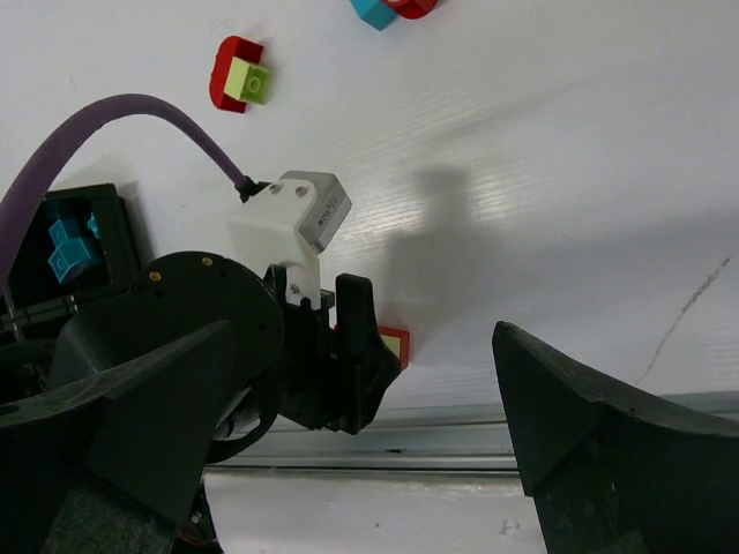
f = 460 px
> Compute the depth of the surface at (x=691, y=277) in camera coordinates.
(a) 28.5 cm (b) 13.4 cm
a
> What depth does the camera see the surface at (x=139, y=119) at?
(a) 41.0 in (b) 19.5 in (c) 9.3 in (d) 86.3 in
b
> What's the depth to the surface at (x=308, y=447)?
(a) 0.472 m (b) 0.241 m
a
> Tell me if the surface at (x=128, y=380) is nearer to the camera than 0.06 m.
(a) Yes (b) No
b
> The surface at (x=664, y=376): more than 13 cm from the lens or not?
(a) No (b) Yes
b
